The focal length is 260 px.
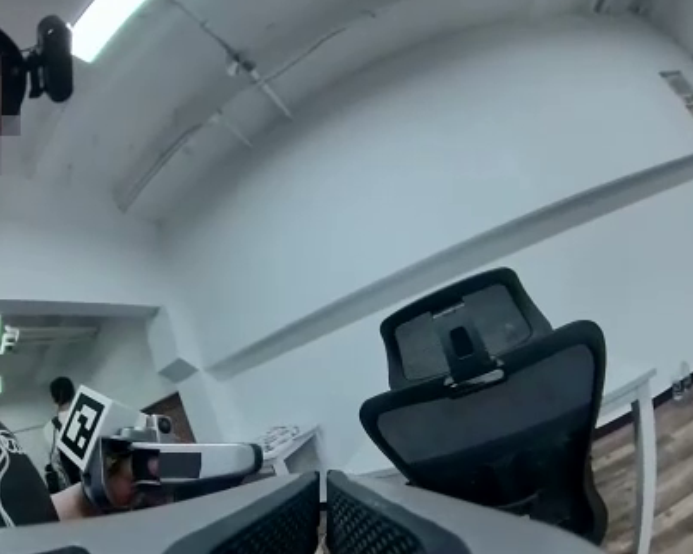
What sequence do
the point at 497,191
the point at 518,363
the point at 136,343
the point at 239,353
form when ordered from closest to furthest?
the point at 518,363, the point at 497,191, the point at 239,353, the point at 136,343

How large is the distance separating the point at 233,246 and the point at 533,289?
80.97 inches

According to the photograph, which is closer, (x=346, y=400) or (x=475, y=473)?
(x=475, y=473)

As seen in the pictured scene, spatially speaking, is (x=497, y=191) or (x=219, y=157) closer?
(x=497, y=191)

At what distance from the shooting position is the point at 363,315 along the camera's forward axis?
1.66 metres

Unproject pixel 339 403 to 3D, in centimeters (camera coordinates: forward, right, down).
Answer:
(160.3, -3.8, 84.7)

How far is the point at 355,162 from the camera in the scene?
176.0 cm

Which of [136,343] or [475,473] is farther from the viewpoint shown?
[136,343]

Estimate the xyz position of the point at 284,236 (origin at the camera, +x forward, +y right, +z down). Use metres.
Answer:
(1.816, -0.427, -0.291)

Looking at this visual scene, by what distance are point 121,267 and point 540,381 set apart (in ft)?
8.26

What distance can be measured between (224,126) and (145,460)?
2339mm

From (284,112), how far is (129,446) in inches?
89.77

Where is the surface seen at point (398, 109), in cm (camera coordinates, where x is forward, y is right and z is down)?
(174.4, 36.3, -117.8)

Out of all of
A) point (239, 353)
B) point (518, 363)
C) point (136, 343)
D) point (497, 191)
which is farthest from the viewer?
point (136, 343)

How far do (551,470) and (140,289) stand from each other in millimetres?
2558

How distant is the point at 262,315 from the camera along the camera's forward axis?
1772 millimetres

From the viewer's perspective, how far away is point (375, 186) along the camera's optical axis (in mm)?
1688

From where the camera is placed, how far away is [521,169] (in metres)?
1.44

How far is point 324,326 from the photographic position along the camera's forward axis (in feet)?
5.64

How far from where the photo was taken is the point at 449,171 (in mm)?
1568

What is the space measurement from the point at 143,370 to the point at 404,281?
2697 mm

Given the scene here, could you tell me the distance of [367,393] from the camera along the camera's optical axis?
156.4 cm

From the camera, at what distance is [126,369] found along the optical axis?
7.335 feet
